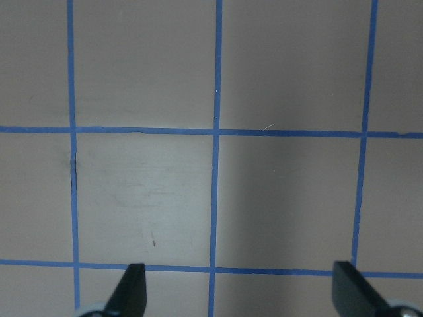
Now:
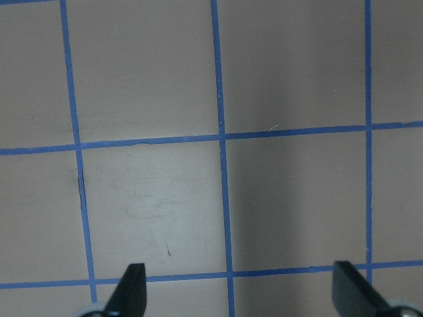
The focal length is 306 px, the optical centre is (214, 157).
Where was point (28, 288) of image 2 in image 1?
[13, 265]
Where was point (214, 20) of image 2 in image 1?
[218, 14]
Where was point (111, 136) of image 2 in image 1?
[106, 122]
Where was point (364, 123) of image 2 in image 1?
[360, 130]
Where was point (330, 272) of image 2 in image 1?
[313, 276]
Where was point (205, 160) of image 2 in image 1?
[198, 153]
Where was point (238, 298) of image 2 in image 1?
[219, 294]
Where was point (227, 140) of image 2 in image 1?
[220, 136]
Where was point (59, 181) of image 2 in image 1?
[52, 163]
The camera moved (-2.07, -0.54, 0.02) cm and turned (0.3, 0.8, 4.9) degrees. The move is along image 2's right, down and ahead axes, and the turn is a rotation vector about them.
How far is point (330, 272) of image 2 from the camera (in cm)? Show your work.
Same point in image 1: (313, 276)
Lens distortion: small
Without the rotation = (313, 276) rotated by (-0.3, -0.8, -4.9) degrees = (318, 269)
Disparity in x = 318 − 330 = -12 px
Pixels from centre = 318 − 214 = 104 px
Depth = (focal length × move right − pixels from centre × move ahead) ÷ disparity = (306 × (-2.07) − 104 × 0.02) ÷ (-12) = (-633.42 − 2.08) ÷ (-12) = -635.5 ÷ (-12) = 53.0 cm
